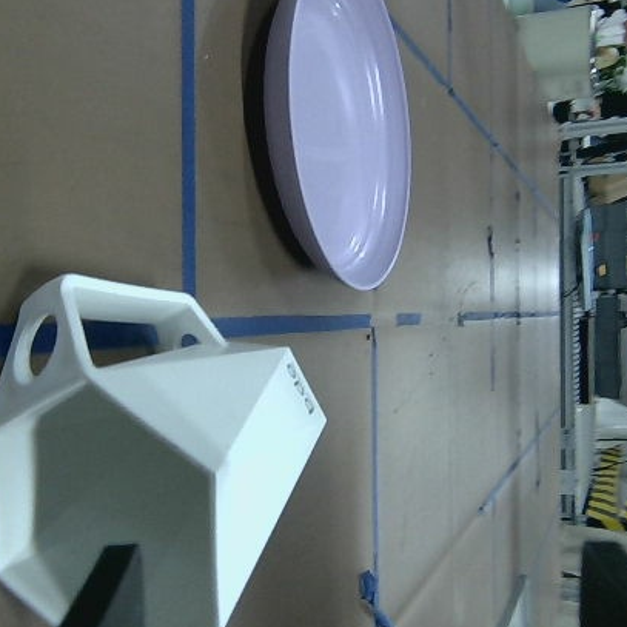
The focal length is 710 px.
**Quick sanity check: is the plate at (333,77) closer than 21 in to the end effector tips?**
Yes

